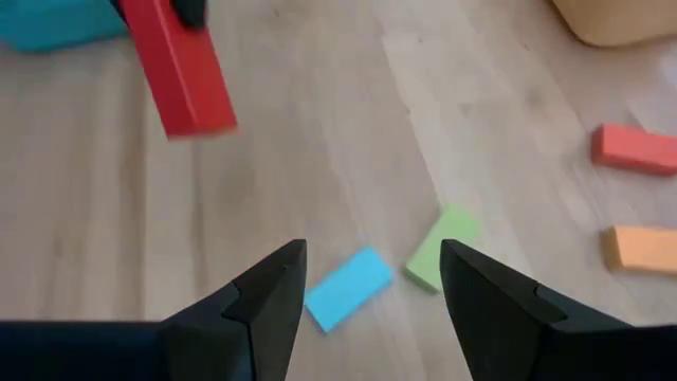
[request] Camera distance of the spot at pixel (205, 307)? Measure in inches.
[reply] 2.5 inches
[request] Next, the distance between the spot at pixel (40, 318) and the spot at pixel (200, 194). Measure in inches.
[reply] 5.6 inches
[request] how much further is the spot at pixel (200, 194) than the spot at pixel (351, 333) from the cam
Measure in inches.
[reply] 1.9 inches
